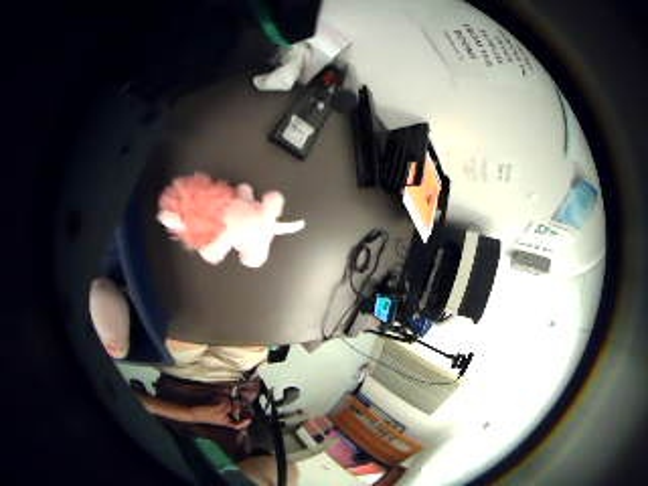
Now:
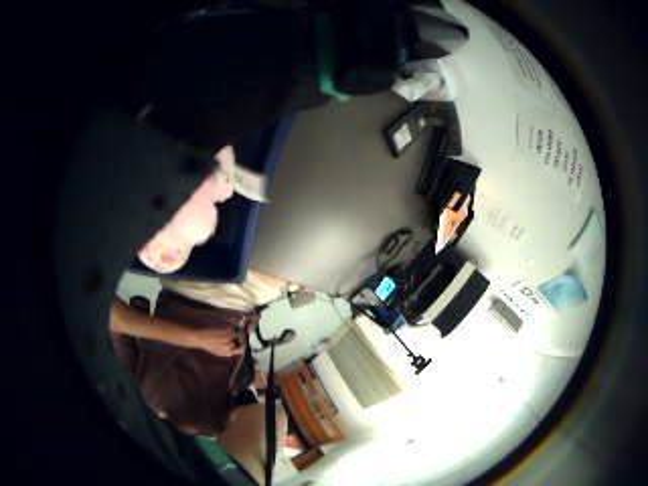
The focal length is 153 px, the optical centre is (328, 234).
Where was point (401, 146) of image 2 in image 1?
[303, 143]
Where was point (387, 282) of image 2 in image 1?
[382, 300]
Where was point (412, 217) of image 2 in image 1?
[378, 216]
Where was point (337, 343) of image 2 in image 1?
[376, 365]
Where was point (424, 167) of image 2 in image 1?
[358, 155]
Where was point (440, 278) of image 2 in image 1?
[448, 262]
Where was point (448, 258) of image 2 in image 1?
[444, 239]
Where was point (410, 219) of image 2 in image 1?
[376, 219]
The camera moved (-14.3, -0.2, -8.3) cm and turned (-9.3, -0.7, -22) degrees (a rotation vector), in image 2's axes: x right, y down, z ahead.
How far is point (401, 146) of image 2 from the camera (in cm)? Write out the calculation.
Same point in image 1: (303, 143)
Lens distortion: too large to triangulate
Depth ≈ 32.3 cm
